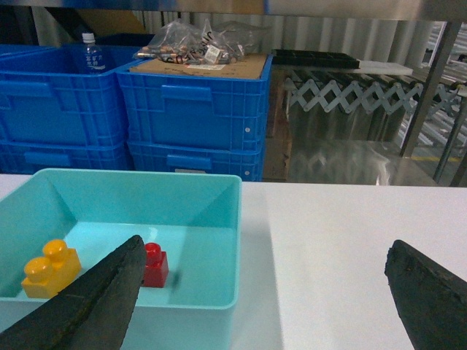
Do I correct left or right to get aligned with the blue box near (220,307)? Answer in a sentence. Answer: Compared with the jaws, the blue box near (220,307) is off to the left.
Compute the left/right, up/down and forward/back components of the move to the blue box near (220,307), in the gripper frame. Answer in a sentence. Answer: The hand-frame displacement from the fingertips to the blue box near (220,307) is 1.0 inches left, 5.7 inches down and 3.3 inches forward.
